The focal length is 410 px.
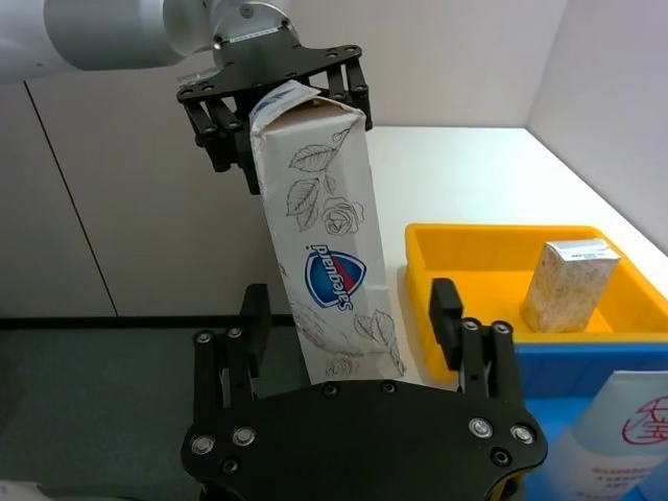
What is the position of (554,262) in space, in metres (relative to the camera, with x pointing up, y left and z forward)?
(-0.014, -0.215, 0.401)

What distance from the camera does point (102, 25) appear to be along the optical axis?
329 millimetres

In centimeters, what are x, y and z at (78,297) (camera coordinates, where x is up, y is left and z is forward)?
(-15.2, 78.8, 124.6)

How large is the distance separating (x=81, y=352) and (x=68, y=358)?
0.04m

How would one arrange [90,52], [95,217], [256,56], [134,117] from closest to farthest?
[256,56] → [90,52] → [134,117] → [95,217]

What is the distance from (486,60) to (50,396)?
1.41m

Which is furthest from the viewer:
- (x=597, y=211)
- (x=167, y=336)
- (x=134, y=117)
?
(x=167, y=336)

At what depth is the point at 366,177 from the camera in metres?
0.13

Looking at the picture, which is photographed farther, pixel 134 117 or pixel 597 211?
pixel 134 117

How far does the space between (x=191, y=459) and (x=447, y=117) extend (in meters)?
0.95

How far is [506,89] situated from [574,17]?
0.18 meters

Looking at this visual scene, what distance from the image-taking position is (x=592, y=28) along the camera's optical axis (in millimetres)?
702

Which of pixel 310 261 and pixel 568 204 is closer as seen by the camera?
pixel 310 261

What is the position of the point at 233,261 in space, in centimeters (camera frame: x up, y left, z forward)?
(-3.7, 29.3, 116.9)

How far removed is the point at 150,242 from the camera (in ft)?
3.68

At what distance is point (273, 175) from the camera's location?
0.422 feet

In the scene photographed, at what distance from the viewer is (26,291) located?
4.018 ft

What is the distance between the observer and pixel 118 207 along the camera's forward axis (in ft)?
3.42

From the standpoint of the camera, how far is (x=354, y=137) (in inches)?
4.85

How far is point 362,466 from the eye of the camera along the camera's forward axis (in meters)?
0.10

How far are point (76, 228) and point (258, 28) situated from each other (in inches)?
41.15

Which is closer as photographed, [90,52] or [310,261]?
[310,261]

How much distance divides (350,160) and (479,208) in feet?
1.95
